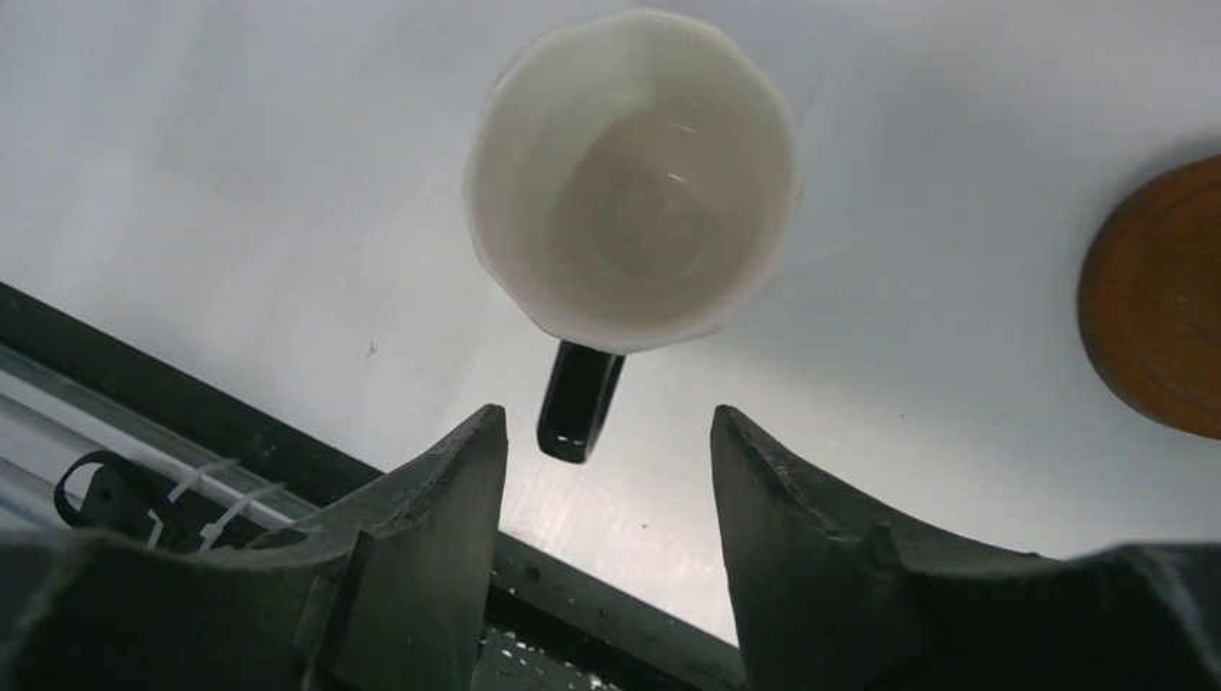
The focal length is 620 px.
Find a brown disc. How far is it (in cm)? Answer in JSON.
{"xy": [1151, 274], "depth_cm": 23.9}
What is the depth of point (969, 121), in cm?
24.9
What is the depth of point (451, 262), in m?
0.27
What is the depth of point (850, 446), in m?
0.26
